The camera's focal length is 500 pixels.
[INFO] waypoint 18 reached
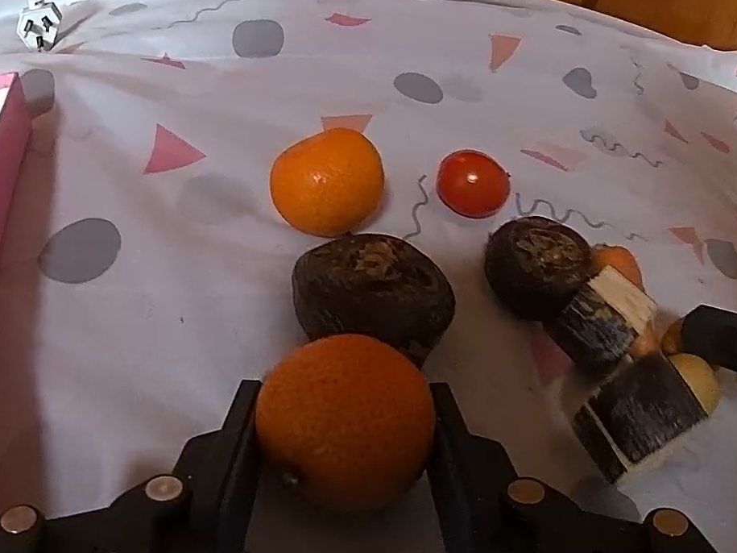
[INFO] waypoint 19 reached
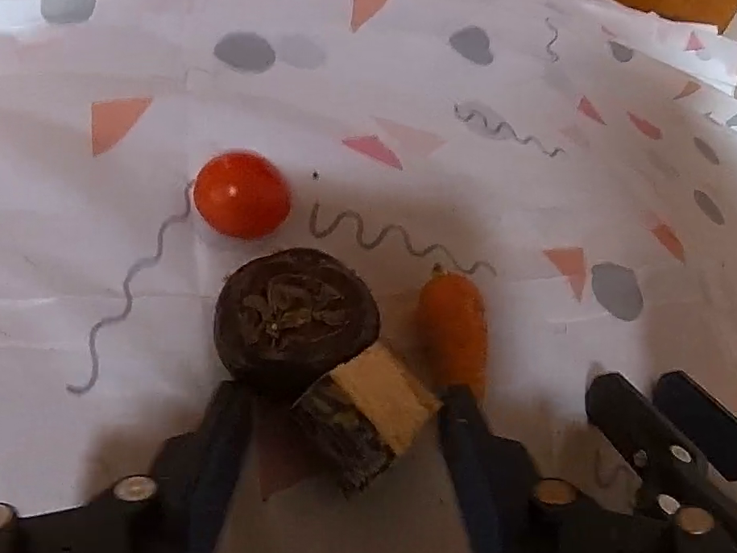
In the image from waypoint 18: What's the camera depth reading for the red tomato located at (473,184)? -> About 19.1 centimeters.
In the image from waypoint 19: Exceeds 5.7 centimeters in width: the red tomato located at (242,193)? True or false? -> False.
